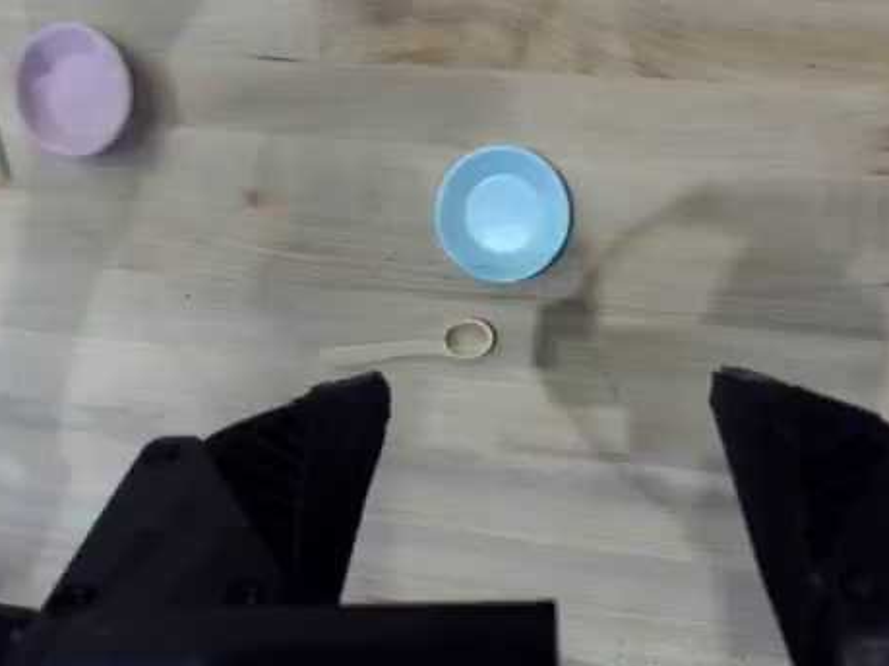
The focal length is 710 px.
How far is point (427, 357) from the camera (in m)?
0.437
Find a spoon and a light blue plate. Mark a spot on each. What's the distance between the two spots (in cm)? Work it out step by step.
Spoon: pixel (403, 347), depth ≈ 43.7 cm
Light blue plate: pixel (500, 211), depth ≈ 41.6 cm
Offset across the image ≈ 10.1 cm
Depth offset = 43.7 - 41.6 = 2.1 cm
Total distance = √(offset across the image² + depth offset²) = √(10.1² + 2.1²) = 10.3 cm
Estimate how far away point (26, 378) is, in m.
0.472
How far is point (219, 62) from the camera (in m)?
0.430
